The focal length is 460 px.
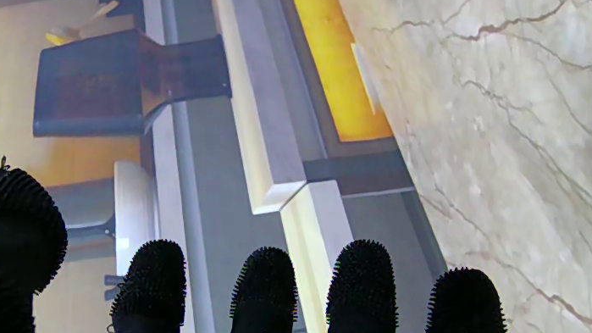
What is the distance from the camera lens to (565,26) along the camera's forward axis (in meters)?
0.268

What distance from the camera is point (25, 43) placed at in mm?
645

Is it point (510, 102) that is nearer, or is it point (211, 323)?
point (510, 102)

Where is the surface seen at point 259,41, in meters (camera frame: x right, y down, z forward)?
(-0.053, -0.165, 0.658)

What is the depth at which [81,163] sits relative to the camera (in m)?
0.522

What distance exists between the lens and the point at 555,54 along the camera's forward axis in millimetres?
280

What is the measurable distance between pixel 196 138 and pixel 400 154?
0.788 ft

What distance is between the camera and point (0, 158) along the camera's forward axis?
0.519 m

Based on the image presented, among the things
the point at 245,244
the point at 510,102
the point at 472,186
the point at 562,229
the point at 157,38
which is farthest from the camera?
the point at 157,38

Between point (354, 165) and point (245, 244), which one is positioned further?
point (354, 165)

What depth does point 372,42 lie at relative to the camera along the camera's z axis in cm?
59.6

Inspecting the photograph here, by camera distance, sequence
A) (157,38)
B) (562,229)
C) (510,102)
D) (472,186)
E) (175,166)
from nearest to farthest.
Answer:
(562,229), (510,102), (472,186), (175,166), (157,38)

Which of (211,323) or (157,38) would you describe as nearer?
(211,323)

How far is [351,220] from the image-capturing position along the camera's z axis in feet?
1.660

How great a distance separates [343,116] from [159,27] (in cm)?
29.6

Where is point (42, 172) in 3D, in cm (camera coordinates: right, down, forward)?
(-29.4, 0.6, 51.0)

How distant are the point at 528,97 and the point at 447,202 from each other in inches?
6.62

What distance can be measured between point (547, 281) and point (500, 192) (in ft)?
0.233

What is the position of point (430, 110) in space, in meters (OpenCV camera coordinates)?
(0.122, -0.049, 0.460)

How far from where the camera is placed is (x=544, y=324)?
12.82 inches

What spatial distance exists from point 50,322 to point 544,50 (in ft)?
1.452

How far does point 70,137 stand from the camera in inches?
21.44

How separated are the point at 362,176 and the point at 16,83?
466mm
